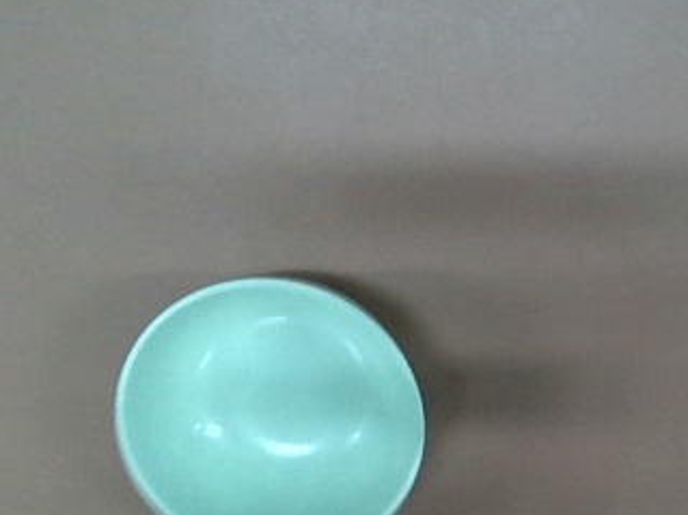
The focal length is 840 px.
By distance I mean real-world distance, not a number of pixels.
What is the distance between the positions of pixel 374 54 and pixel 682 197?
6.04 inches

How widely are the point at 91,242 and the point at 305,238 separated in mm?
102

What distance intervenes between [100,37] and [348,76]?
4.33 inches

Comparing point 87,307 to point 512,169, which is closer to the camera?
point 512,169

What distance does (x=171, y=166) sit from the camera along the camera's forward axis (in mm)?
402

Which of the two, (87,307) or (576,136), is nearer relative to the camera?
(576,136)

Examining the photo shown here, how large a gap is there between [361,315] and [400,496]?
0.274 ft

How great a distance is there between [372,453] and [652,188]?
0.599 feet

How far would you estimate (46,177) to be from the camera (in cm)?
41.1

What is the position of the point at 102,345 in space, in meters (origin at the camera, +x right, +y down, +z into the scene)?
(-0.118, 0.045, 0.430)

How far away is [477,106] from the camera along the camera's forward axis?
0.376 m

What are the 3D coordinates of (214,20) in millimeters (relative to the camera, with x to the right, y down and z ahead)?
(-55, -102, 384)

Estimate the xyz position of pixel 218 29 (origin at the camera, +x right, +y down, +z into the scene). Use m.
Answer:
(-0.053, -0.099, 0.385)

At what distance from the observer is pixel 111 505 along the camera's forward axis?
1.480 feet

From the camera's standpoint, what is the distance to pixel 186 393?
40.4cm

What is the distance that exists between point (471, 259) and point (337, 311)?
0.223 ft

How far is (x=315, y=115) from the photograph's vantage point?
1.272 feet

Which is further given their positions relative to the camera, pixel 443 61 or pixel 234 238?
pixel 234 238

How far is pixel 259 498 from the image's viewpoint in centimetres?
40.8

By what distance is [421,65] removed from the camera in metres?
0.376

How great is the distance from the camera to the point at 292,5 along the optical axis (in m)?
0.378
